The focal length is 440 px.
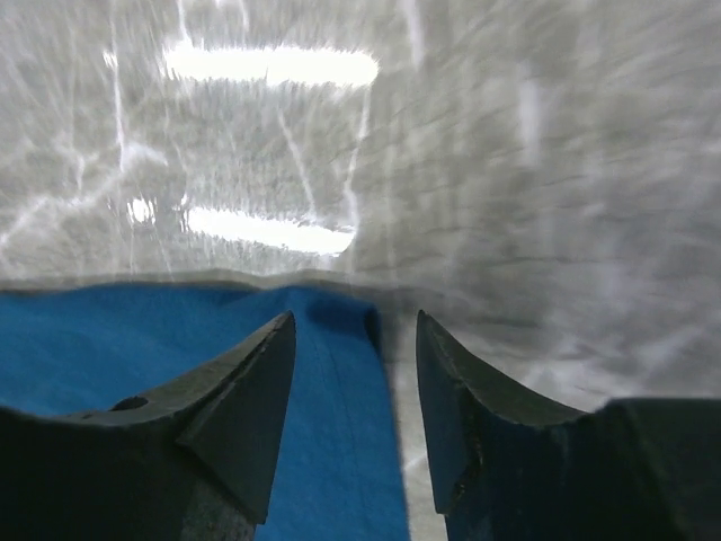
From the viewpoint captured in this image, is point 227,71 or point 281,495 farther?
point 281,495

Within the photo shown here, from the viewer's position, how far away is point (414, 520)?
200 millimetres

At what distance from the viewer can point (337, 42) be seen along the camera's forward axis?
12.9 cm

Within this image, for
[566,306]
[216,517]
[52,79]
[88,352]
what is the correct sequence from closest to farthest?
[216,517], [566,306], [52,79], [88,352]

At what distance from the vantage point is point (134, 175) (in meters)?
0.172

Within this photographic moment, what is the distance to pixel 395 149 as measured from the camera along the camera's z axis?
13.6 cm

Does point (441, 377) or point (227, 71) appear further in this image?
point (227, 71)

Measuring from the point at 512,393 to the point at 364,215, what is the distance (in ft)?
0.272

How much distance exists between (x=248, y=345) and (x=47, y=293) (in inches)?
6.65

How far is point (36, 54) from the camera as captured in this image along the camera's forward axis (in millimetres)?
164

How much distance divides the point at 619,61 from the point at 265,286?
135 mm

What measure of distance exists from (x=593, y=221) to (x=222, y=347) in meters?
0.145

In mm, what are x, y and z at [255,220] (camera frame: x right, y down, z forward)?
(-42, -18, 163)

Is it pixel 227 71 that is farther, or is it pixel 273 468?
pixel 227 71

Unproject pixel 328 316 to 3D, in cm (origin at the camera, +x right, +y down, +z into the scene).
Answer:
(-1.5, 1.8, 16.3)

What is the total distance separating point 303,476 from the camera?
0.207m

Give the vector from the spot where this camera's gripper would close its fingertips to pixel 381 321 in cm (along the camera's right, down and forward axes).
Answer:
(1.0, 0.1, 1.3)

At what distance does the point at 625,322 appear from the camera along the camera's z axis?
0.134 meters

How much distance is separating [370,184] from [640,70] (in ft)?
0.257

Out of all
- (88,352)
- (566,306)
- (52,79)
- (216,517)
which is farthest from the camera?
(88,352)

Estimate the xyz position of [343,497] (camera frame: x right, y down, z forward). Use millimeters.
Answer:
(-12, 107, 207)

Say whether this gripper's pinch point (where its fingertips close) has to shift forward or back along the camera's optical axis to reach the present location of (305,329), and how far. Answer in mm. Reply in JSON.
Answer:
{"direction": "forward", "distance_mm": 20}

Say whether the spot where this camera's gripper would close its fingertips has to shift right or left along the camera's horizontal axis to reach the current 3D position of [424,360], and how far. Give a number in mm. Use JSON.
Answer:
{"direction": "right", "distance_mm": 21}

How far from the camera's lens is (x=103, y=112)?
0.542 ft

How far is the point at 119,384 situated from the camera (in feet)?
0.720

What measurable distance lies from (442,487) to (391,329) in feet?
0.237

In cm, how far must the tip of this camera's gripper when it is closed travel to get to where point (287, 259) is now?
3.7
